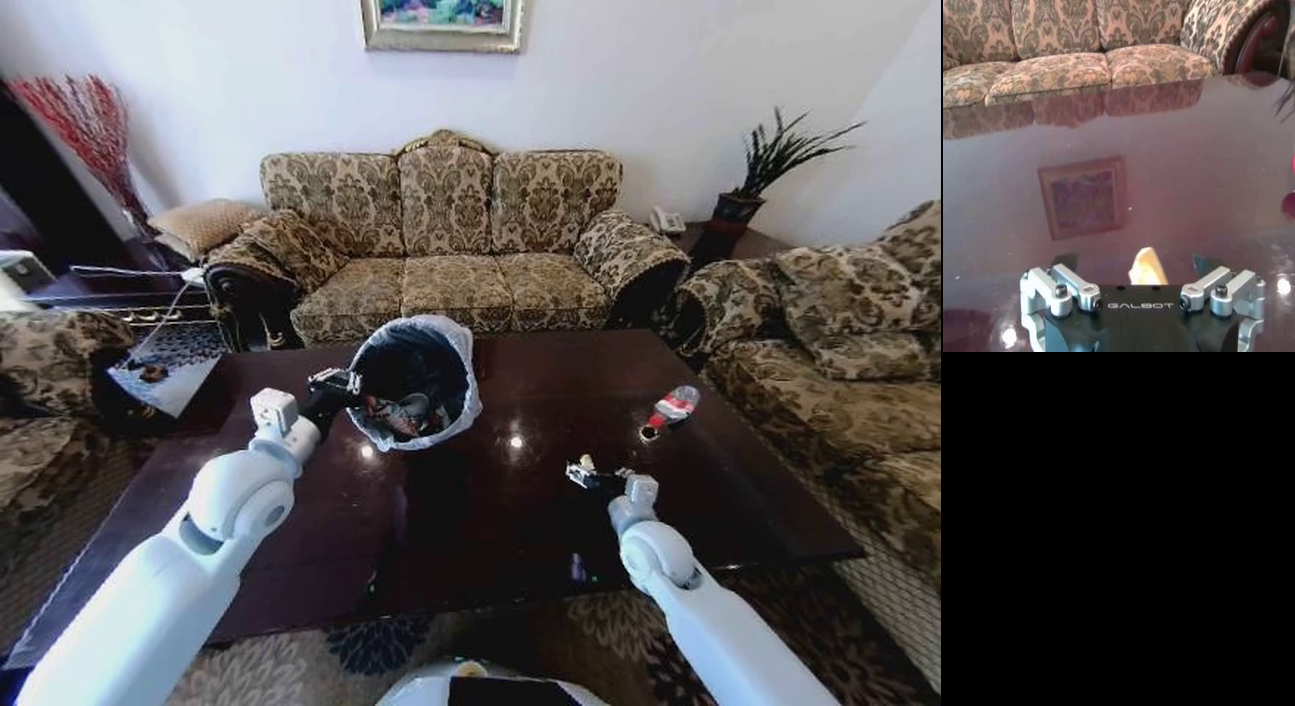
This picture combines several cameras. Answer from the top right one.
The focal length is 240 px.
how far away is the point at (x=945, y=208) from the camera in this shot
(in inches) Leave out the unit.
14.1
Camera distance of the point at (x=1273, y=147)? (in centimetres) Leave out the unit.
41.1
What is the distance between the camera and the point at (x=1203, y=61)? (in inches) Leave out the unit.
43.8
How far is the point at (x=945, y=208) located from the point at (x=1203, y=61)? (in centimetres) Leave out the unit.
109.1
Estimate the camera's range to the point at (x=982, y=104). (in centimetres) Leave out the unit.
103.9
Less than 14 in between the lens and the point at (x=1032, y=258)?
yes
